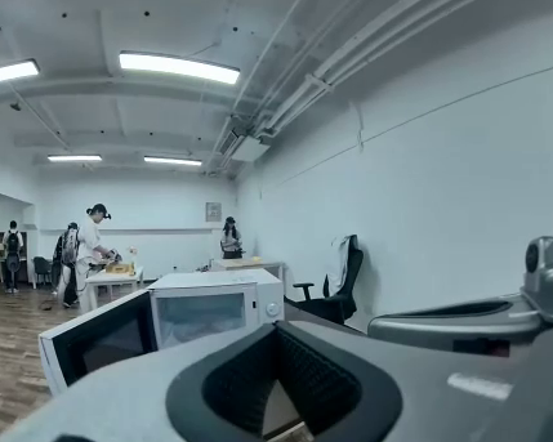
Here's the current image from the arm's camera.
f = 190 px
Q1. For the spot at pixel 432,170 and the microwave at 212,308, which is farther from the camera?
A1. spot at pixel 432,170

